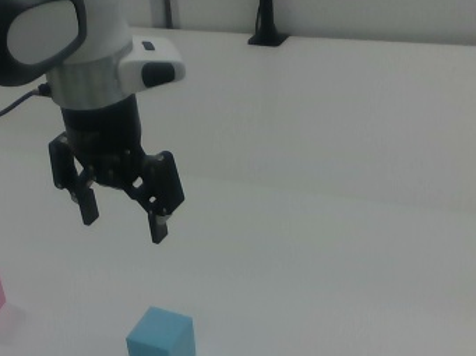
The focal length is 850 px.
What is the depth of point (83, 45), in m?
0.747
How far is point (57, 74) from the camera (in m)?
0.771
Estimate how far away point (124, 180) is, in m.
0.844
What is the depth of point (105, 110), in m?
0.799
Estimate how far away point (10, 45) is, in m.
0.675
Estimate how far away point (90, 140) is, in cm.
81.0
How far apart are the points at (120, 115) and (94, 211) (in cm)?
16.3
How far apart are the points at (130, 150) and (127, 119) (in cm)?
3.2
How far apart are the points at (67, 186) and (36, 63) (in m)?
0.241
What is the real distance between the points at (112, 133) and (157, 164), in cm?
5.3
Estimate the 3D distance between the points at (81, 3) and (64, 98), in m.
0.100
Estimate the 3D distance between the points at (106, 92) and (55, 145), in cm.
12.6
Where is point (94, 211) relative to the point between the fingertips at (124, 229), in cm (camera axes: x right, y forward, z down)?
-3.4, 2.1, -2.0
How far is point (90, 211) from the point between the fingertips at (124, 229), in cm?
4.5
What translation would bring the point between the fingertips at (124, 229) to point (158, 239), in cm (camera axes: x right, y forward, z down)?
3.6, -3.3, 1.0
